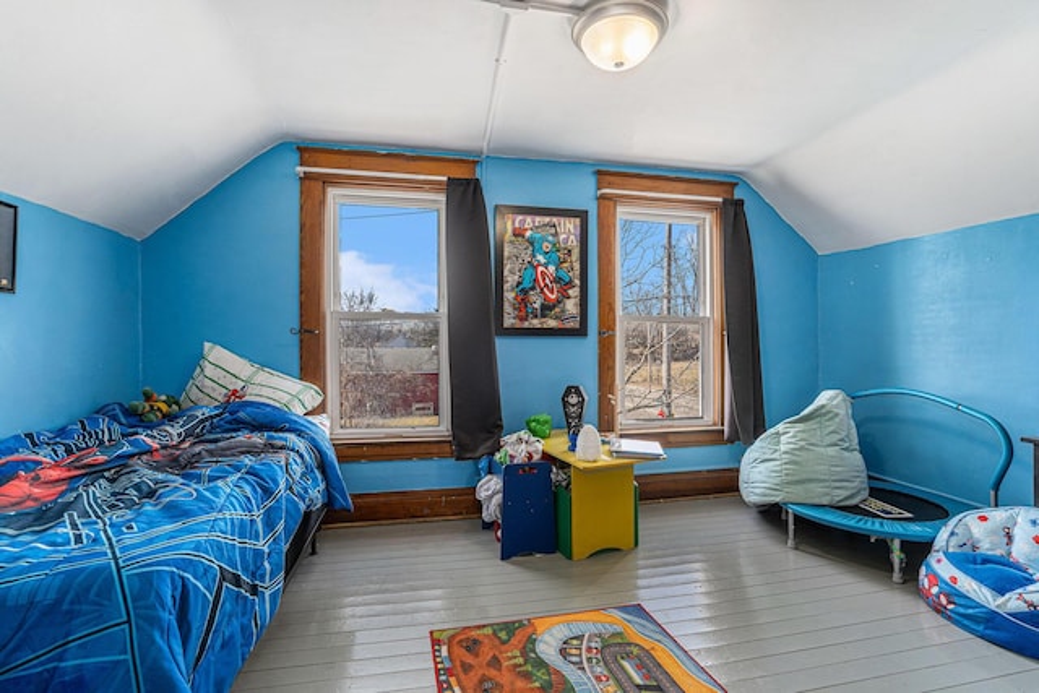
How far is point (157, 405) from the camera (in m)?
2.736
